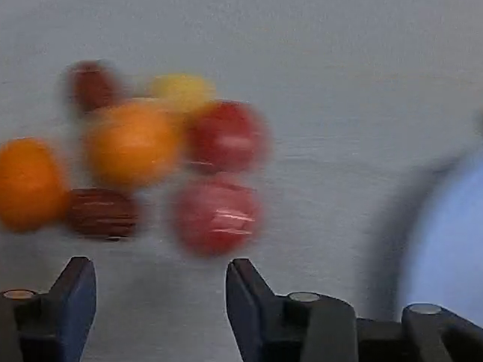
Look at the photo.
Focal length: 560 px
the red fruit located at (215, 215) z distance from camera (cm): 21
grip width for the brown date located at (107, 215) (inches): 1
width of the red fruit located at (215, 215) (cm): 3
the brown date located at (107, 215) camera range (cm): 22
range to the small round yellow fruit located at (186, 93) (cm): 24
